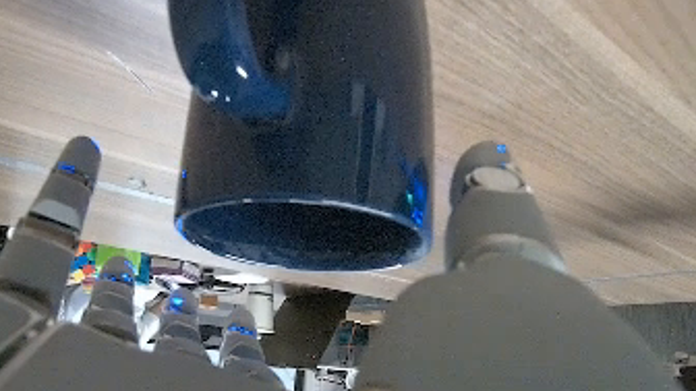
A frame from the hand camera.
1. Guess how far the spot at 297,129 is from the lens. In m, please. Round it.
Roughly 0.12 meters from the viewpoint.
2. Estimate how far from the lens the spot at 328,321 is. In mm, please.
1016 millimeters from the camera.
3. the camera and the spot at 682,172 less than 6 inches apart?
No.
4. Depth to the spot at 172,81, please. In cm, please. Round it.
Depth: 26 centimeters.
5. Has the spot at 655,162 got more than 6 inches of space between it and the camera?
Yes.
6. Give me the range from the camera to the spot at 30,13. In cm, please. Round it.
Somewhere near 21 centimeters.
